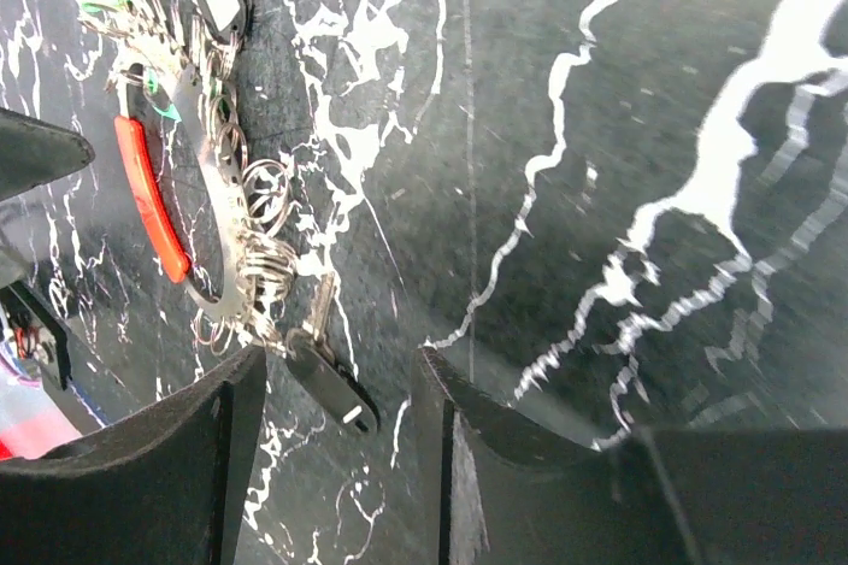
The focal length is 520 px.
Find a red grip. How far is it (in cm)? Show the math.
Pixel: (168, 247)
Opposite edges: (121, 116), (180, 281)
Apparent size = √((180 − 121)² + (281 − 116)²) = 175 px
Real size ≈ 8.1 cm
Depth = focal length × real size ÷ apparent size = 520 × 8.1 ÷ 175 = 24.1 cm
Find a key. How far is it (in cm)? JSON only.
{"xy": [324, 376], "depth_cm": 20.9}
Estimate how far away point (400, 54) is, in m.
0.15
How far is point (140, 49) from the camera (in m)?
0.22
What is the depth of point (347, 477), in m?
0.23
